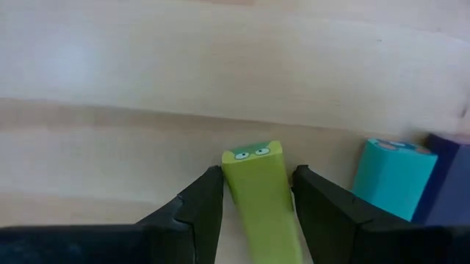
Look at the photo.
If some code reports x(the yellow-green block @ (253, 168)) > x(the cyan block @ (397, 163)) for this photo, which way across the image, right or left, does its x-axis run?
[1] left
[2] right
[1]
Which side of the cyan block @ (397, 163) is the inner side, facing the yellow-green block @ (253, 168), in the image, left or right?
[1] right
[2] left
[2]
Where would the dark purple block @ (443, 209) land, top or bottom, once the image is given a quarter-turn clockwise?
[1] top
[2] bottom
[2]
